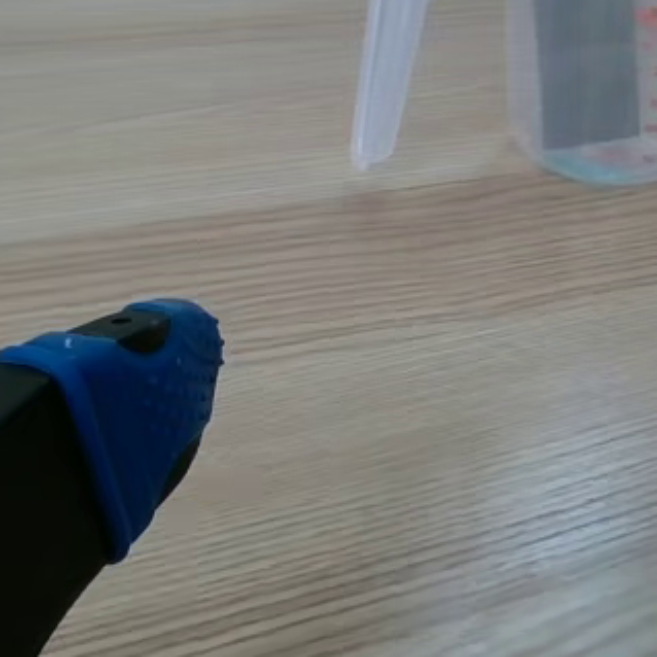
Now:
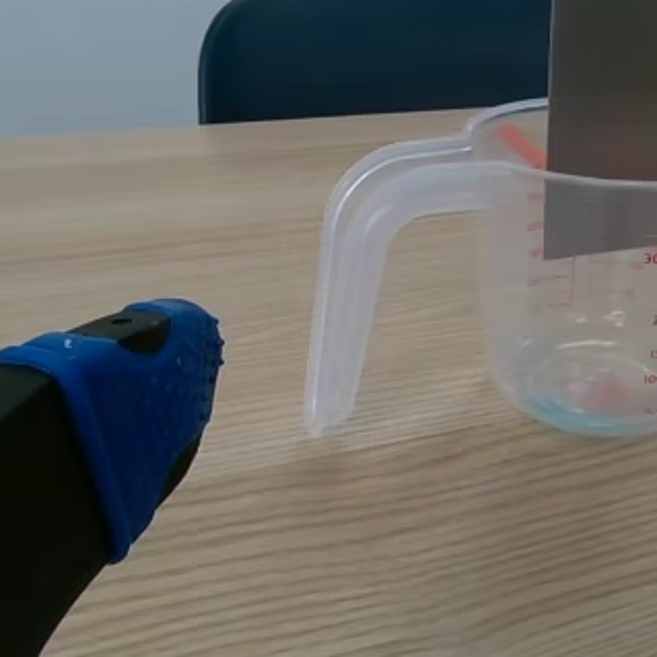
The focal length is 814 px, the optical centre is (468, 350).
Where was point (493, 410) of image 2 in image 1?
[514, 165]
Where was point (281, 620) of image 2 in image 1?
[343, 298]
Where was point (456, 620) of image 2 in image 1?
[481, 303]
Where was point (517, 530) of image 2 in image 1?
[533, 248]
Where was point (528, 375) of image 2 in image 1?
[546, 129]
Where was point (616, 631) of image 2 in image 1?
[609, 314]
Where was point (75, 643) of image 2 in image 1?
hidden
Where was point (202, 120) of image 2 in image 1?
out of view
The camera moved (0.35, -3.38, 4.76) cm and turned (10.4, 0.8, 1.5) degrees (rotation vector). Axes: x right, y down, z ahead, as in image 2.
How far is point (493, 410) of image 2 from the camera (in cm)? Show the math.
Same point in image 1: (514, 165)
Lens distortion: small
Without the rotation = (514, 165) rotated by (-10.4, -0.8, -1.5) degrees = (499, 315)
Parallax in y = 315 - 410 = -95 px
Pixels from centre = 315 - 350 = -35 px
Depth = (focal length · move down - pixels from centre · move ahead) / parallax = (814 · (-3.38) - (-35) · 4.76) / (-95) = (-2751.32 - (-166.6)) / (-95) = -2584.72 / (-95) = 27.2 cm
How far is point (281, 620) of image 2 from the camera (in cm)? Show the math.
Same point in image 1: (343, 298)
Lens distortion: small
Without the rotation = (343, 298) rotated by (-10.4, -0.8, -1.5) degrees = (331, 450)
Parallax in y = 450 - 620 = -170 px
Pixels from centre = 450 - 350 = 100 px
Depth = (focal length · move down - pixels from centre · move ahead) / parallax = (814 · (-3.38) - 100 · 4.76) / (-170) = (-2751.32 - 476) / (-170) = -3227.32 / (-170) = 19.0 cm
